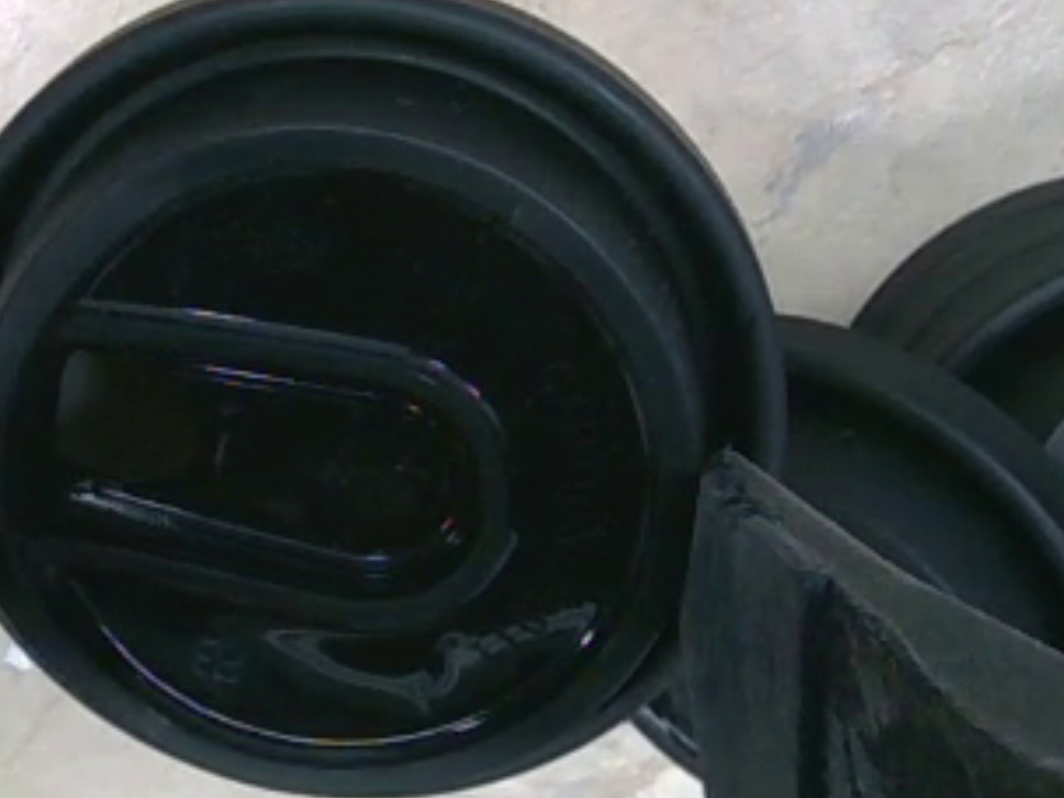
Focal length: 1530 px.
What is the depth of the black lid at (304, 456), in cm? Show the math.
Physical size: about 7.9 cm
Edges: (176, 755), (495, 12)
Size in pixels = sqrt((495 - 176)^2 + (755 - 12)^2) = 809 px
Distance from the camera = focal length * physical size / size in pixels = 1530 * 7.9 / 809 = 14.9 cm
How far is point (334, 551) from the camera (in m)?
0.147
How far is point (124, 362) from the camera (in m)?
0.143
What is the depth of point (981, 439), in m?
0.193
